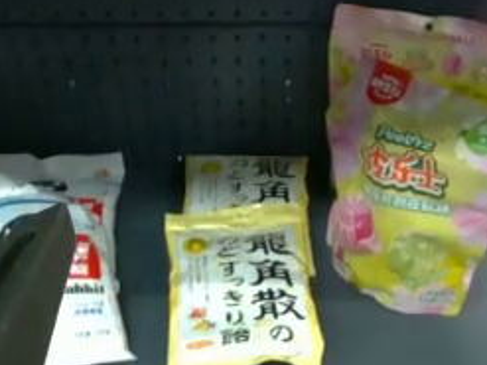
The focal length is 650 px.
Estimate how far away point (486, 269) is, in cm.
60.9
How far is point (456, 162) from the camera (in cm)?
47.6
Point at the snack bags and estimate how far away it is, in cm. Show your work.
Location: (239, 269)
Edge pixels: (172, 296), (308, 287)
Size in the image = sqrt((308 - 172)^2 + (296 - 287)^2) = 136 px
Actual size: about 11.6 cm
Depth = focal length * actual size / size in the image = 650 * 11.6 / 136 = 55.4 cm
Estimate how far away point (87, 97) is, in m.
0.657
